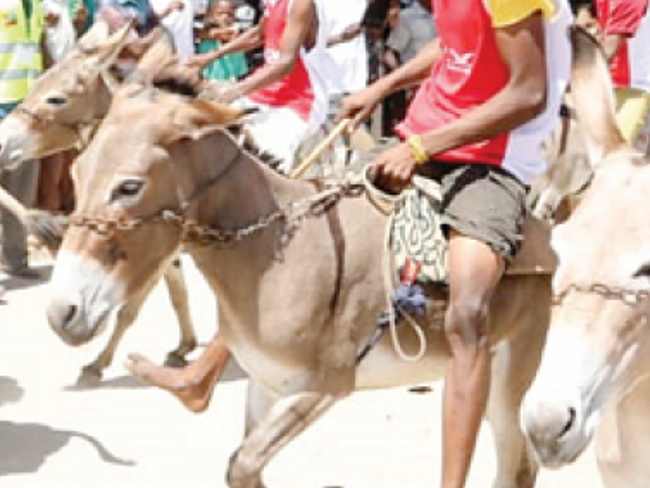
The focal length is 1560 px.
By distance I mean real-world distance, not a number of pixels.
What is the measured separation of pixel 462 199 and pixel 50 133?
3.41 metres

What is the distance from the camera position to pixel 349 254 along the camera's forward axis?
5.35 meters

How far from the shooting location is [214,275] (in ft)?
17.0

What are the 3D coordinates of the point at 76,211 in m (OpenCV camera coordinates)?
(-0.80, -0.11, 4.98)

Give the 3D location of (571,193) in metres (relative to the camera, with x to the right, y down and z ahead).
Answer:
(0.72, -0.15, 4.75)

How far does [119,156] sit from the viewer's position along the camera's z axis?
16.2ft

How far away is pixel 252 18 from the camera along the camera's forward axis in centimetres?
1228

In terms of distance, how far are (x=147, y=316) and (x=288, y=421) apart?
4841 millimetres

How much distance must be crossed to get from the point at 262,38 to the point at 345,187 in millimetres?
4670

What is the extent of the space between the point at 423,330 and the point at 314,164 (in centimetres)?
84

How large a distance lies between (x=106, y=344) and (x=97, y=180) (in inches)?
152

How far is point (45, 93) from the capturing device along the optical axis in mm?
7898

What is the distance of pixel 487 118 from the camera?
4.98m

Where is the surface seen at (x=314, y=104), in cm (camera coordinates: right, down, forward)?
(-7, -83, 931)

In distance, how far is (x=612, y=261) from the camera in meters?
3.56

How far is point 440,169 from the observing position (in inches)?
216

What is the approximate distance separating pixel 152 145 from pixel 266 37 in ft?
15.0

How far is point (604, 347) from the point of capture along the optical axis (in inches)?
138
